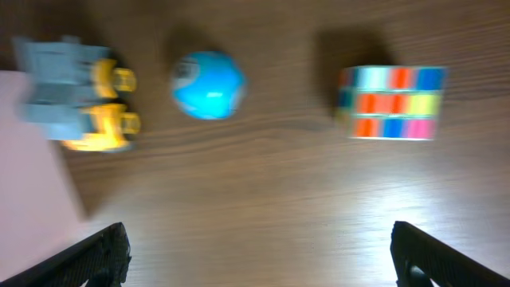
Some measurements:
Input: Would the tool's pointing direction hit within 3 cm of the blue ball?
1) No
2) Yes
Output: 1
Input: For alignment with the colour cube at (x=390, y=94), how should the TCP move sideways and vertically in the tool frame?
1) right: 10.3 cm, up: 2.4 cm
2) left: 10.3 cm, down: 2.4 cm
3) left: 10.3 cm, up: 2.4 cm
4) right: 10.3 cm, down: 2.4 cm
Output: 1
